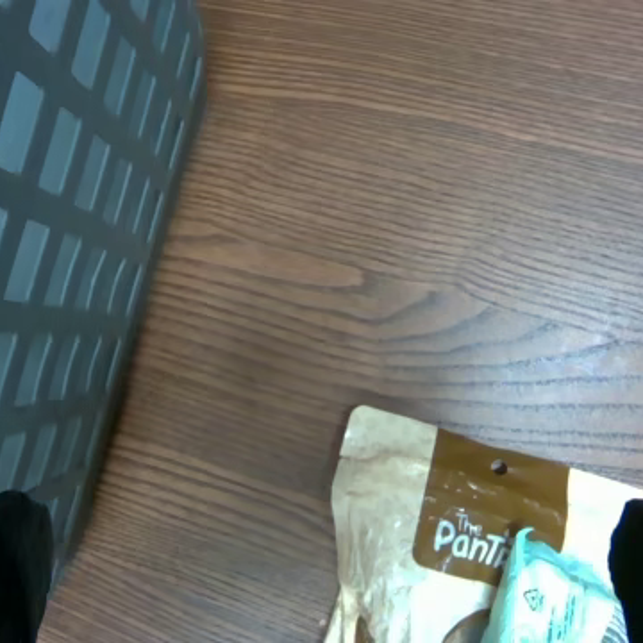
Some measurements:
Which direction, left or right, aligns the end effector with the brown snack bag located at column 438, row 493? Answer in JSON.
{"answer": "right"}
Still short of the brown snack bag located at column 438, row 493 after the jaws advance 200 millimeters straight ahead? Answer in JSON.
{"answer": false}
